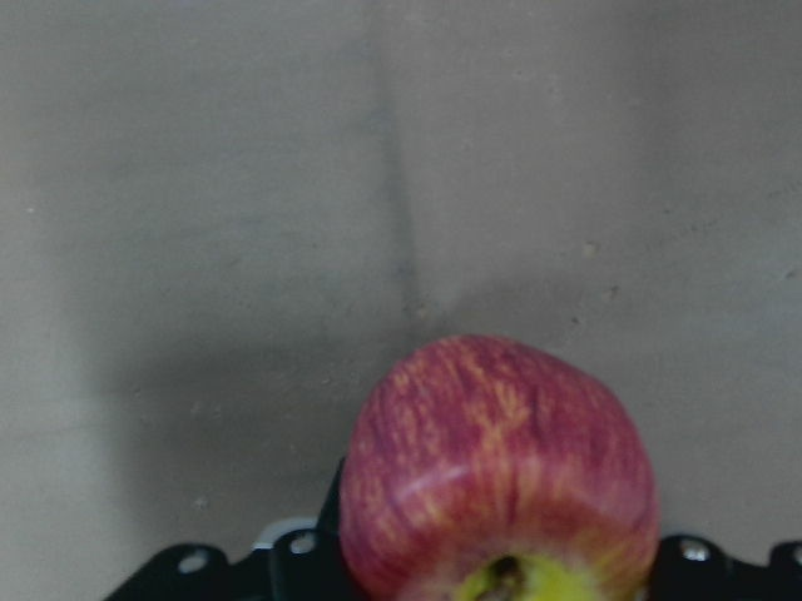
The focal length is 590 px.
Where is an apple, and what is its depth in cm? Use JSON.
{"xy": [496, 482], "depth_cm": 9.7}
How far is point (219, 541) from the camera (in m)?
0.18
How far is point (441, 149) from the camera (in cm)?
15.2
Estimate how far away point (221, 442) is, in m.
0.17
